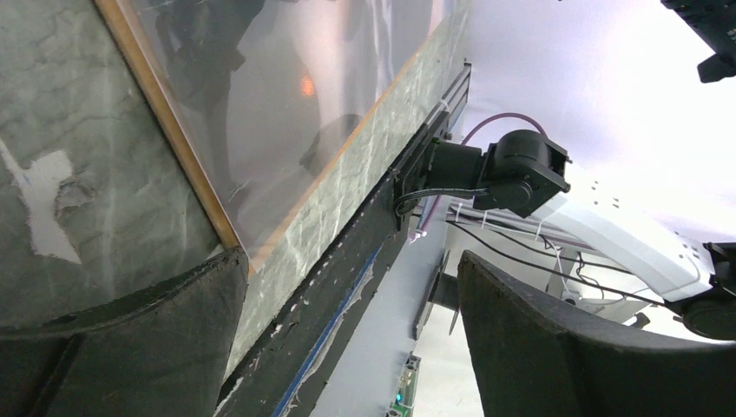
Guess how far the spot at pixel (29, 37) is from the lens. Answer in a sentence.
Measured from the camera, the spot at pixel (29, 37) is 3.3 in away.
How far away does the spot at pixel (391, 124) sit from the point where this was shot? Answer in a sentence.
As far as I can tell, the spot at pixel (391, 124) is 12.9 in from the camera.
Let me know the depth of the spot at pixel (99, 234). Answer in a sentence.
The distance from the camera to the spot at pixel (99, 234) comes out to 4.2 in.
